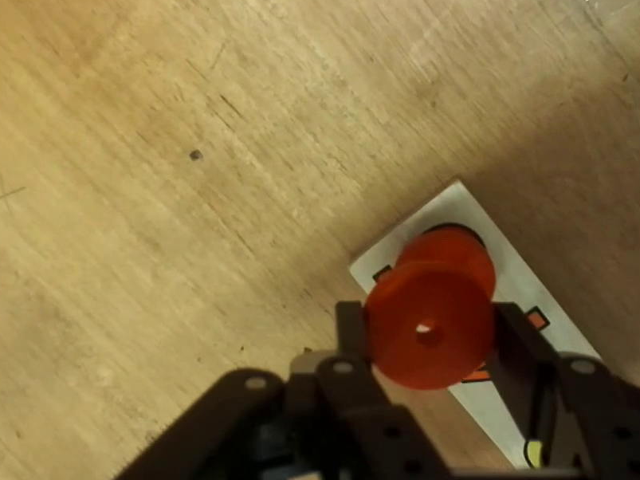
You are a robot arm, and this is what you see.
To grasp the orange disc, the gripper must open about 1.4 in.
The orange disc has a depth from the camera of 6.1 in.
